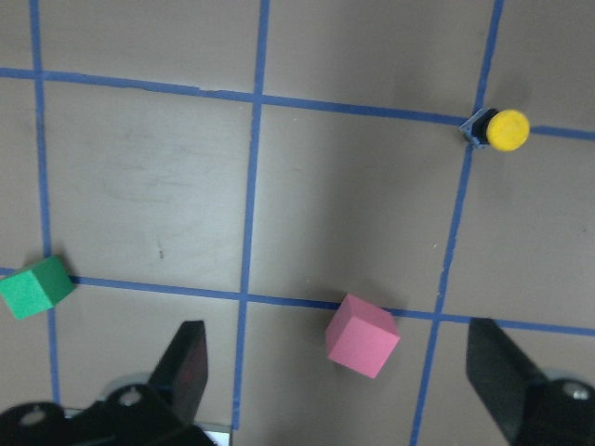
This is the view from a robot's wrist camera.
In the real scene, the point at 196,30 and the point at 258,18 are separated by 6.6 cm, point to point.
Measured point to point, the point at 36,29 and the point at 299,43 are 27.6 cm apart.
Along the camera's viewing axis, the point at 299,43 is 45.5 cm out.
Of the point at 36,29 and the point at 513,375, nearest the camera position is the point at 513,375.
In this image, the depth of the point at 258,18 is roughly 44.9 cm.
